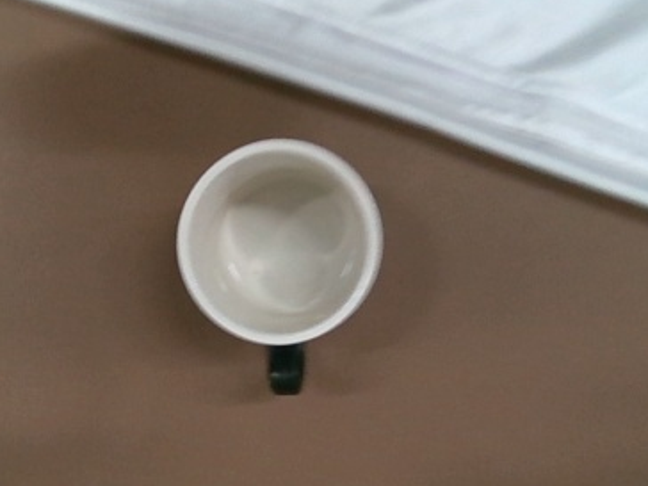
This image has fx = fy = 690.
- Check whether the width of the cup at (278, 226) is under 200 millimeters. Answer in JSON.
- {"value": true}
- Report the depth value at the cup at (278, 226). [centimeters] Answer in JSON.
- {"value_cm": 39.1}
